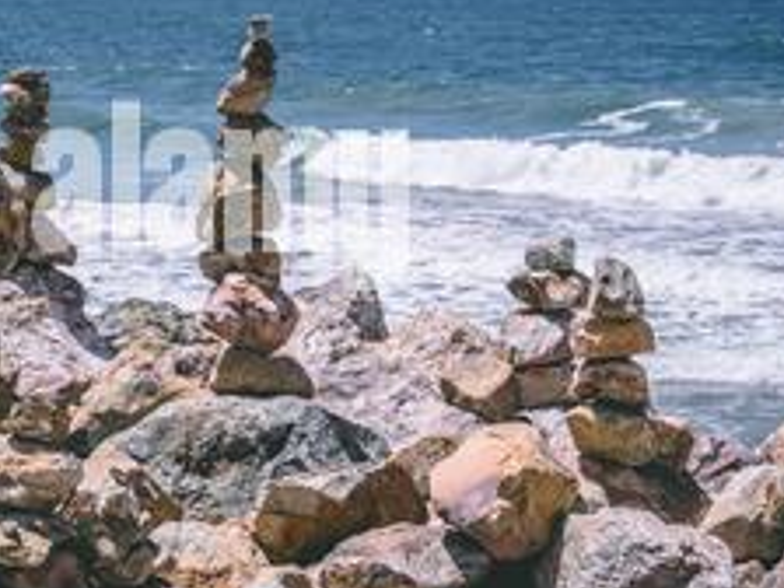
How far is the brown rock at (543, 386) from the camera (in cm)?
859.0
